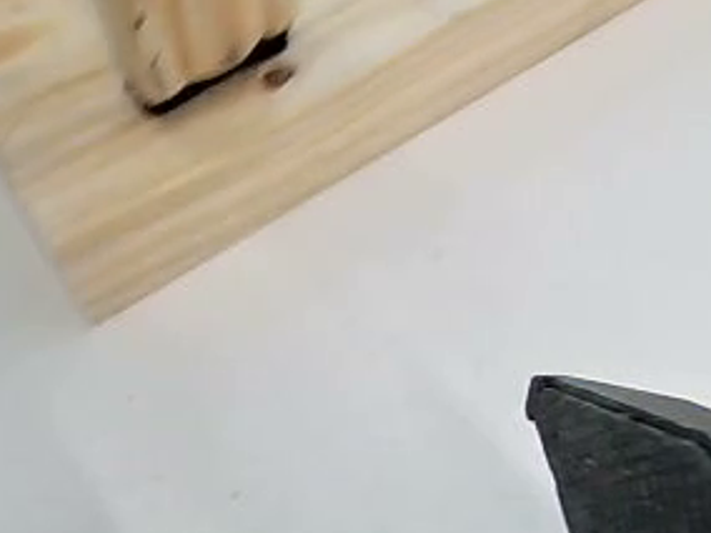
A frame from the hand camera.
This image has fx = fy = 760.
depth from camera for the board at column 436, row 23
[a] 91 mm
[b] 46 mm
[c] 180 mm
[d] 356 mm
c
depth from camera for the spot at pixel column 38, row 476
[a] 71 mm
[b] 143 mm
b
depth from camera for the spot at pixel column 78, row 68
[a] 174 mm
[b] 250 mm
a
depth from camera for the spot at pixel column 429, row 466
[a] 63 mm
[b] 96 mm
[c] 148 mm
c
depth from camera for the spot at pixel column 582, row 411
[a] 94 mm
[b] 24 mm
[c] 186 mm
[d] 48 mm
a
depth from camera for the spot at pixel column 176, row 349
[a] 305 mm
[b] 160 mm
b
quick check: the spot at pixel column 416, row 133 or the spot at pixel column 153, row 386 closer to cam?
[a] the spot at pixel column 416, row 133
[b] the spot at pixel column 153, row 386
b
